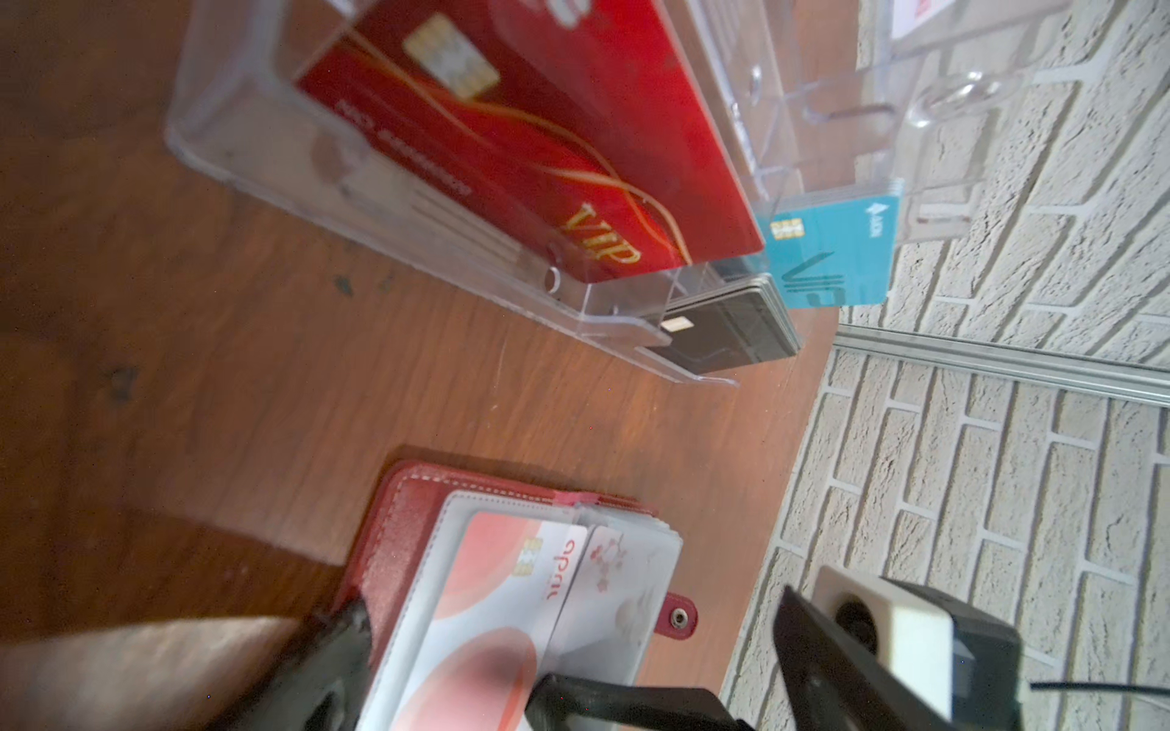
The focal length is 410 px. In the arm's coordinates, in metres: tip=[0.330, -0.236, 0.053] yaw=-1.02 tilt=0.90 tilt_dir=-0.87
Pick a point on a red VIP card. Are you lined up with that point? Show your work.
Red VIP card: pixel (534, 105)
Spot straight below the gripper: (481, 555)
Gap right in the image ≈ -0.003 m
Gap up in the image ≈ 0.096 m
Image right, in the arm's axes = (cos(yaw), sin(yaw)) = (cos(-1.02), sin(-1.02)) = (0.523, -0.852)
Image up, in the arm's axes = (-sin(yaw), cos(yaw)) = (0.852, 0.523)
Move = gap right × image right + gap up × image up = -0.003 × (0.523, -0.852) + 0.096 × (0.852, 0.523) = (0.080, 0.053) m
New position = tip + move = (0.330, -0.236) + (0.080, 0.053) = (0.410, -0.183) m
Length of the move = √(0.080² + 0.053²) = 0.096 m
Lined up (within 0.02 m)? 0.096 ≥ 0.02, so no
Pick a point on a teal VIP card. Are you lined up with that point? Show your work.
Teal VIP card: pixel (830, 245)
Spot straight below the gripper: (481, 555)
Gap right in the image ≈ 0.099 m
Gap up in the image ≈ 0.074 m
Image right, in the arm's axes = (cos(yaw), sin(yaw)) = (cos(-1.02), sin(-1.02)) = (0.523, -0.852)
Image up, in the arm's axes = (-sin(yaw), cos(yaw)) = (0.852, 0.523)
Move = gap right × image right + gap up × image up = 0.099 × (0.523, -0.852) + 0.074 × (0.852, 0.523) = (0.115, -0.046) m
New position = tip + move = (0.330, -0.236) + (0.115, -0.046) = (0.445, -0.282) m
Length of the move = √(0.115² + (-0.046)²) = 0.124 m
Lined up (within 0.02 m)? 0.124 ≥ 0.02, so no
